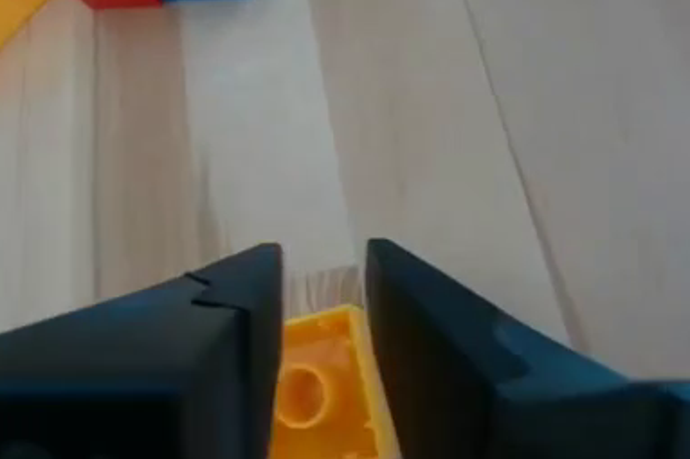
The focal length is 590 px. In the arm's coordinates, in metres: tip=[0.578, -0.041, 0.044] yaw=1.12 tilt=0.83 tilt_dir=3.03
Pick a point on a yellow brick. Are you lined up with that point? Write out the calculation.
Yellow brick: at (321, 395)
Going straight down, the gripper lands at: (364, 304)
Error right in the picture ≈ -0.011 m
Error up in the picture ≈ -0.021 m
Picture right, in the arm's axes = (cos(yaw), sin(yaw)) = (cos(1.12), sin(1.12)) = (0.436, 0.900)
Picture up, in the arm's axes = (-sin(yaw), cos(yaw)) = (-0.900, 0.436)
Move = error right · picture right + error up · picture up = -0.011 · (0.436, 0.900) + (-0.021) · (-0.900, 0.436) = (0.014, -0.019) m
New position = tip + move = (0.578, -0.041) + (0.014, -0.019) = (0.592, -0.060) m
Distance to move = √(0.014² + (-0.019)²) = 0.024 m
Lined up (within 0.02 m)? 0.024 ≥ 0.02, so no
